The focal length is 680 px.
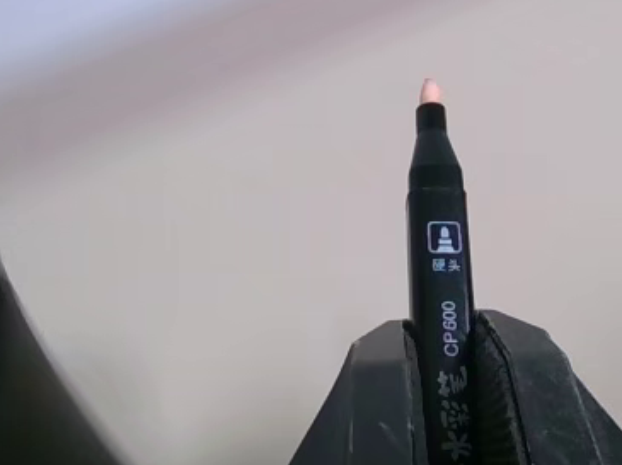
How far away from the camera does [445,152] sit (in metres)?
0.10

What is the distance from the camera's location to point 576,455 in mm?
61

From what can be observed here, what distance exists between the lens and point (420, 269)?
0.304 ft

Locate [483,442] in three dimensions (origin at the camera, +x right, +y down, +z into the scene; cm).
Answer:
(2.1, 2.5, 7.8)

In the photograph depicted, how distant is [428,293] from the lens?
0.295 feet

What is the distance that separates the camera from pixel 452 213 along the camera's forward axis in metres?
0.10

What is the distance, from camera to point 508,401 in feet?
0.22

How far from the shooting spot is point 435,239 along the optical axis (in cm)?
9.4

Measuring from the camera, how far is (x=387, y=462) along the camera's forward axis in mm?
63

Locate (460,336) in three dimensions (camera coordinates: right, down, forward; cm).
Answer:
(2.0, 1.4, 8.7)
